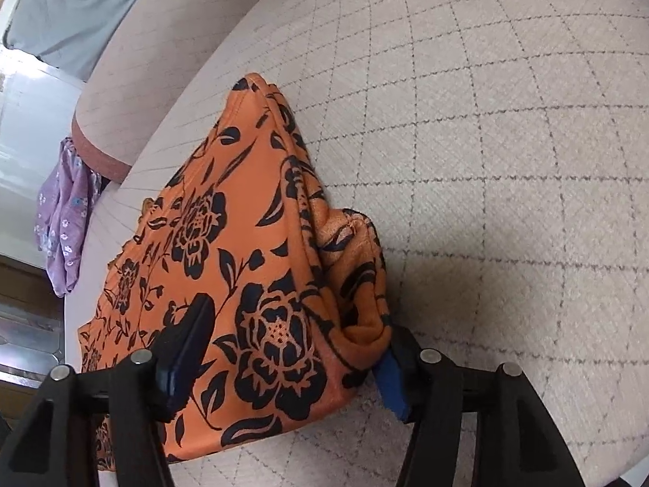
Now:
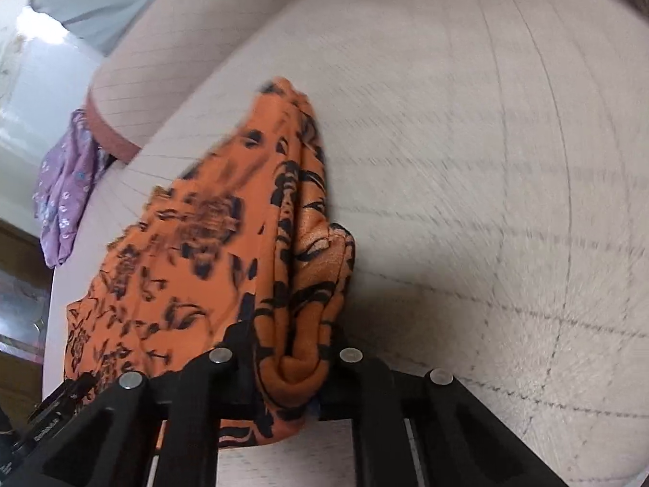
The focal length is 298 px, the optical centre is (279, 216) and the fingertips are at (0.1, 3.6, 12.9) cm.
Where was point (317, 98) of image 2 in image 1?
[288, 87]
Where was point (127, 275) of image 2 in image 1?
[128, 289]
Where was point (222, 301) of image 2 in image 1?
[218, 296]
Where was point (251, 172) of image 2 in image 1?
[231, 167]
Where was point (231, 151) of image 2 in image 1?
[210, 150]
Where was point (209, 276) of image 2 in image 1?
[200, 274]
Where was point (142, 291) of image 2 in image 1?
[143, 301]
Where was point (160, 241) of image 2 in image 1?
[154, 250]
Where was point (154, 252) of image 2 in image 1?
[150, 262]
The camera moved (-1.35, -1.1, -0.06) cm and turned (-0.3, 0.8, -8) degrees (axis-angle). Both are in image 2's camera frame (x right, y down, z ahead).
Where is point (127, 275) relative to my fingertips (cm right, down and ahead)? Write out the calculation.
Same point in image 1: (128, 289)
Lens distortion: too large to triangulate
Estimated depth ≈ 30.1 cm
Right of the camera ≈ -17.3 cm
Down from the camera ≈ 6.6 cm
Offset = (right, down, depth) - fingertips = (-17.3, 6.6, 30.1) - (0.1, 3.6, 12.9) = (-17.4, 3.0, 17.2) cm
Between the fingers? no
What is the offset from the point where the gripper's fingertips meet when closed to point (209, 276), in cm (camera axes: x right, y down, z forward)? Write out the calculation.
Same point in image 1: (200, 274)
Lens distortion: small
Without the rotation = (200, 274) rotated by (0.3, -0.8, 8) degrees = (188, 261)
Disparity in x = 188 - 209 = -21 px
Pixels from centre = 188 - 279 = -91 px
Depth = (focal length × move right - pixels from centre × move ahead) / disparity = (298 × (-1.35) - (-91) × (-0.06)) / (-21) = (-402.3 - 5.46) / (-21) = -407.76 / (-21) = 19.4 cm
Right of the camera ≈ -4.7 cm
Down from the camera ≈ 4.0 cm
Offset = (right, down, depth) - fingertips = (-4.7, 4.0, 19.4) - (0.1, 3.6, 12.9) = (-4.8, 0.4, 6.5) cm
Between the fingers? no
